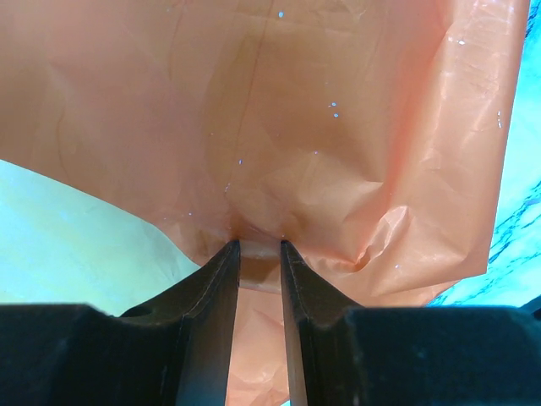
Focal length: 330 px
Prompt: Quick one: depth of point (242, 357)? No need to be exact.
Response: Roughly 7 inches.

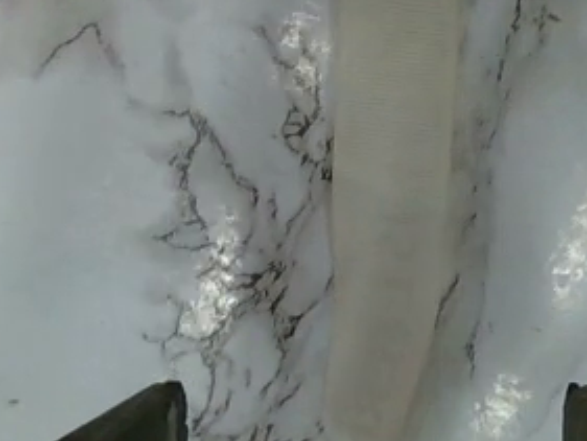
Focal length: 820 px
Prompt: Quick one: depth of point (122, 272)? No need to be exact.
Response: Roughly 8 inches.

